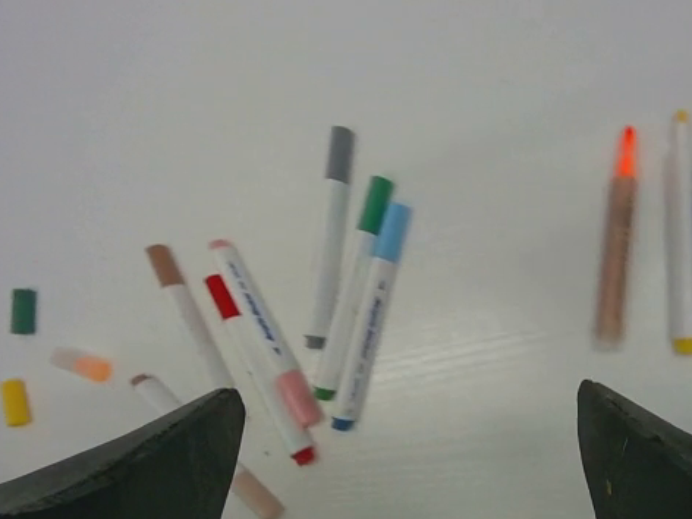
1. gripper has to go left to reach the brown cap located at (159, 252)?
yes
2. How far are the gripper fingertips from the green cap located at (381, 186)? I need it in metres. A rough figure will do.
around 0.18 m
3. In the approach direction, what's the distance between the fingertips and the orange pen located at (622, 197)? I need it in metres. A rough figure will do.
around 0.14 m
